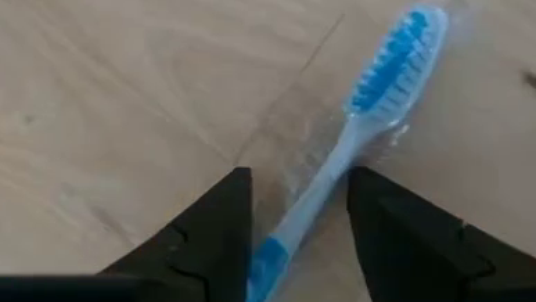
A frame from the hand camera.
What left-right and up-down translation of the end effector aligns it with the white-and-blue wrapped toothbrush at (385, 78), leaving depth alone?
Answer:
Right: 0.7 inches / up: 1.0 inches.
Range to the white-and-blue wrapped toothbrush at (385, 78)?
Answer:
4.0 inches.
